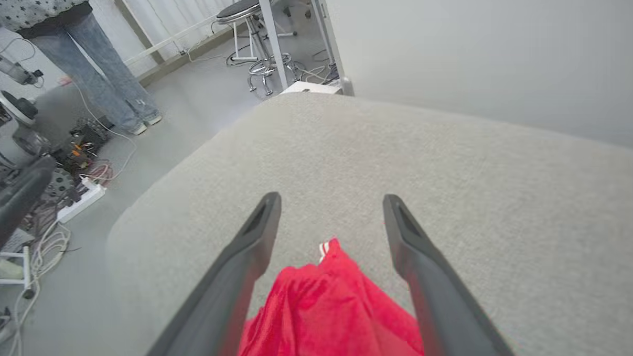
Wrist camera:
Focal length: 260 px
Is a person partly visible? Yes, at the upper left.
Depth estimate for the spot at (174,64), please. 3.154 metres
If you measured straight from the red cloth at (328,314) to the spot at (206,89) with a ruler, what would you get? 2.512 metres
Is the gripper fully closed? No, it's open.
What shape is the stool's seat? Round
